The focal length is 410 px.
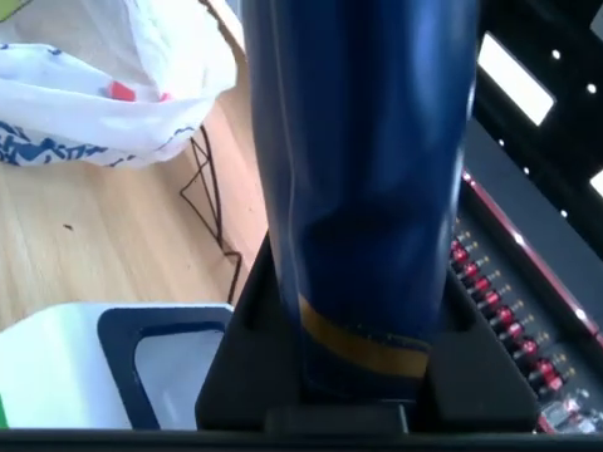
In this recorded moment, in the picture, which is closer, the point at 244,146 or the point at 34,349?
the point at 34,349

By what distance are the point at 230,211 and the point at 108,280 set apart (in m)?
0.327

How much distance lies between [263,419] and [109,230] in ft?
0.882

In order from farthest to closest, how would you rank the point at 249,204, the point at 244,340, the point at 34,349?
the point at 249,204 > the point at 34,349 > the point at 244,340

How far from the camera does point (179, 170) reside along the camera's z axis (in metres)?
0.533

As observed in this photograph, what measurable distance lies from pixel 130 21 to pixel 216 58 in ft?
0.294

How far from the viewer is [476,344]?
0.240ft

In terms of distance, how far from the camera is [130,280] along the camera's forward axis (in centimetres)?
27.7

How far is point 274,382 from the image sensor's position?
6.9cm

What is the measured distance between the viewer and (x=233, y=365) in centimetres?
7.2

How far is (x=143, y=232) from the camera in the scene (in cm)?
34.0

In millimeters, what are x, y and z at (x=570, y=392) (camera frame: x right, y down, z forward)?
(975, 603, 1442)

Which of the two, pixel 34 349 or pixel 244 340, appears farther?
pixel 34 349

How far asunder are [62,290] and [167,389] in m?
0.111

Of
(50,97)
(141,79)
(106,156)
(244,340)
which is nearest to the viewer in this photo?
(244,340)

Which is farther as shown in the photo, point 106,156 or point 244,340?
point 106,156

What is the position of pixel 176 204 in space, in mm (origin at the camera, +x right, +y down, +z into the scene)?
(-137, -24, 452)

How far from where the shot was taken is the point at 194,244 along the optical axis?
0.422 metres

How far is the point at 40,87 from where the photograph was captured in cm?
20.7

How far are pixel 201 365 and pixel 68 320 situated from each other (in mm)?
59

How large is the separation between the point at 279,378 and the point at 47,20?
411 millimetres

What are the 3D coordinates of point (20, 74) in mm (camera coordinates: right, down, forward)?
(-137, -74, 201)

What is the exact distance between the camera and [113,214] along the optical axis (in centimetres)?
31.5
